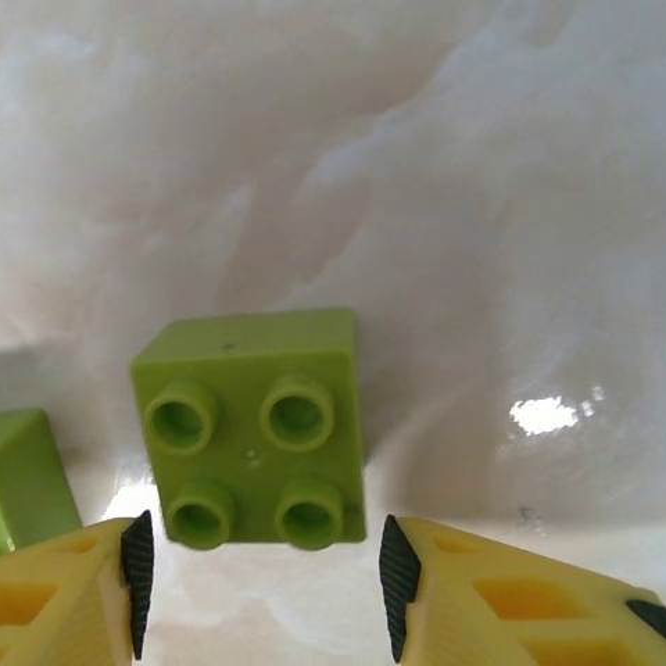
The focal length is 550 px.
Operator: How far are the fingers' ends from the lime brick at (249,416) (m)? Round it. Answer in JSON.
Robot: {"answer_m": 0.03}
